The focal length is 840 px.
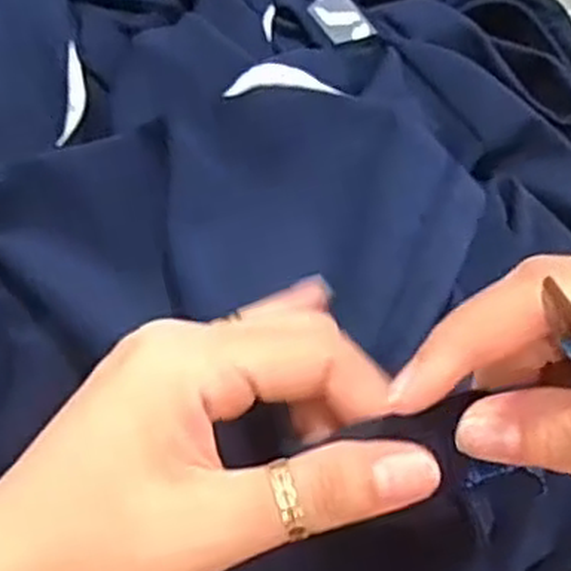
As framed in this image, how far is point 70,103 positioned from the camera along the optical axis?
49.8cm

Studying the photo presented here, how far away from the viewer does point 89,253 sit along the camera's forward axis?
1.378ft

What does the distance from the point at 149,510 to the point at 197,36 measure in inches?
13.75

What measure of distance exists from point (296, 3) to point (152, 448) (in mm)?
389

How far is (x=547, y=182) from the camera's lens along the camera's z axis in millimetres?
465

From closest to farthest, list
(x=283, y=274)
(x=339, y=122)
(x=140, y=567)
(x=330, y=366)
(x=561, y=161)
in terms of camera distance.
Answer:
(x=140, y=567), (x=330, y=366), (x=283, y=274), (x=339, y=122), (x=561, y=161)

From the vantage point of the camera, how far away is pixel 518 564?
1.420 feet

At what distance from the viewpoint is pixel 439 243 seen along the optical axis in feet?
1.213

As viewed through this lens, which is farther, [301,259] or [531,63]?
[531,63]

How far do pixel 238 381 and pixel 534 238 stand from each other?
0.289 meters

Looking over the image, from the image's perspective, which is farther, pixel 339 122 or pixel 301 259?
pixel 339 122

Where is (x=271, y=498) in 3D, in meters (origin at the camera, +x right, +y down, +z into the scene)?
(-0.003, 0.050, 0.194)

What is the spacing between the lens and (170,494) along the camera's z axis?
194 mm

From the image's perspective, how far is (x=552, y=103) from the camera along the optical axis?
0.480m

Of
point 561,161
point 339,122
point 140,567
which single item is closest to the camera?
point 140,567

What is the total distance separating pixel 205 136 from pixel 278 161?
4.2cm

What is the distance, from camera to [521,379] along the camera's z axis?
0.213 meters

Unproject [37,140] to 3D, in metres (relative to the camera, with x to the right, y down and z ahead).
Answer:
(-0.139, -0.081, 0.485)

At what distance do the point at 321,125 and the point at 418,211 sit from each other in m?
0.077

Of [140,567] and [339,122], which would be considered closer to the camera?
[140,567]

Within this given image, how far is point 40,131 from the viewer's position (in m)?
0.488

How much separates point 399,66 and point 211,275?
0.210m

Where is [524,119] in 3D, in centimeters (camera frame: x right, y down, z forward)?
(13.5, -9.4, 47.4)
